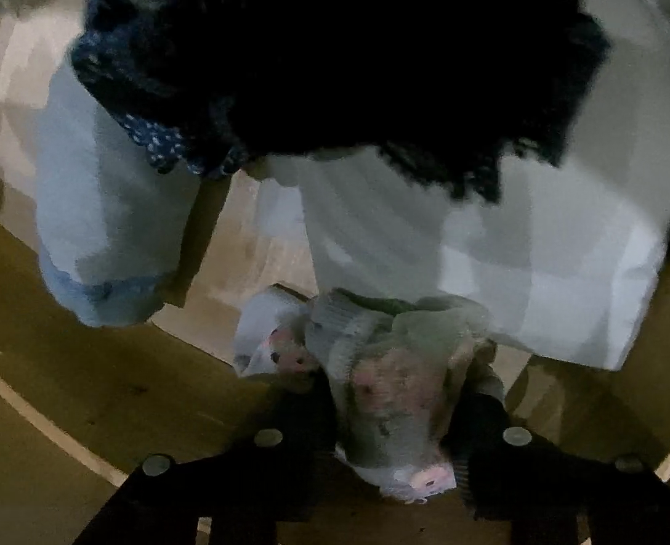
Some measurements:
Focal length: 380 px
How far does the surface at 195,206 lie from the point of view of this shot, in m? It's 0.118 m away.
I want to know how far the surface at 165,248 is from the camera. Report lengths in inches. Roughly 3.8 in.
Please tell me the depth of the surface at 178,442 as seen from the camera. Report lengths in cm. 10.0 cm.
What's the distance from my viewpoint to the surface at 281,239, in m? Around 0.118 m.
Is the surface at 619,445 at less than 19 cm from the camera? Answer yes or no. Yes
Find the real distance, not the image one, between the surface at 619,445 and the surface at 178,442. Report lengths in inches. Roughly 5.7 in in a straight line.
